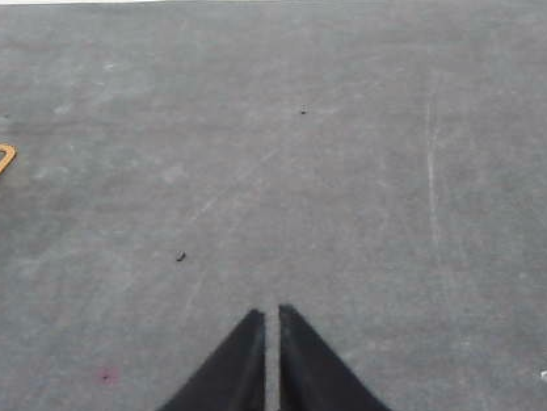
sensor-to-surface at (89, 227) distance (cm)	33
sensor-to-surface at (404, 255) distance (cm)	31
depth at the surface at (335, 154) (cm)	39
